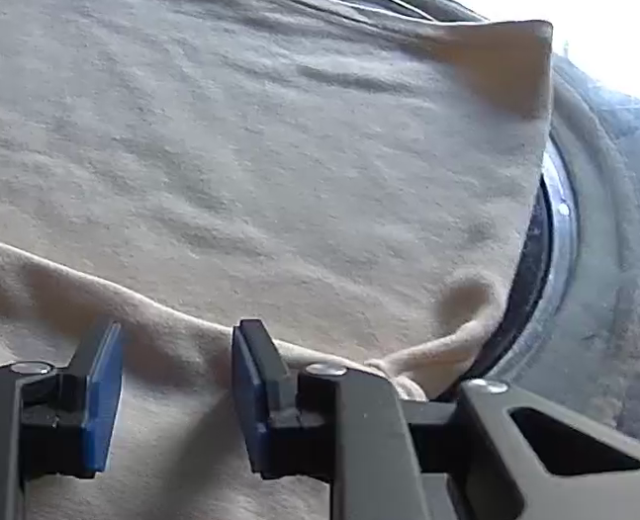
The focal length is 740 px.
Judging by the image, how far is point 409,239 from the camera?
229mm

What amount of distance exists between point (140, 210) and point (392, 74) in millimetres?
125

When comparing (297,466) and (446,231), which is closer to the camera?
(297,466)

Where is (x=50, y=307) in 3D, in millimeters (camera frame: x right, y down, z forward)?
(-70, 14, 184)

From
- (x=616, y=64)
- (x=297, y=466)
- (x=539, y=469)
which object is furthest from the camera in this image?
(x=616, y=64)

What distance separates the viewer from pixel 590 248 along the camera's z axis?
23.8cm

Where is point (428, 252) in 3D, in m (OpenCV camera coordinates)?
(0.034, -0.002, 0.225)

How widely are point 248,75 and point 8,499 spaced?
234mm

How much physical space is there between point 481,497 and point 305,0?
11.05 inches

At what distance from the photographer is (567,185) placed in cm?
25.9

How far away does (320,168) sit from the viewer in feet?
0.804

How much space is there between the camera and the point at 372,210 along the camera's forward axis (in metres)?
0.235

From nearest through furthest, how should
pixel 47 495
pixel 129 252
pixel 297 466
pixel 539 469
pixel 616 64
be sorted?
pixel 539 469, pixel 297 466, pixel 47 495, pixel 129 252, pixel 616 64

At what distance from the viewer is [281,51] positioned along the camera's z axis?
292 millimetres

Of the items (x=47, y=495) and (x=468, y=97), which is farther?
(x=468, y=97)

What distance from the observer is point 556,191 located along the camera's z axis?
0.257 metres

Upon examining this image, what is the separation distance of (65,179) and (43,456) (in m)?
0.148

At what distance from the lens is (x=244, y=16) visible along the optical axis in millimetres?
308

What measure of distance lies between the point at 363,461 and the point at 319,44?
247 mm

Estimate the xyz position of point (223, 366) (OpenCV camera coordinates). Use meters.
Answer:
(-0.022, 0.025, 0.173)

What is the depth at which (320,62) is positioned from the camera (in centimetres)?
29.1

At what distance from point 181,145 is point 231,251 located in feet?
0.167

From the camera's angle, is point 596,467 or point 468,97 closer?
point 596,467
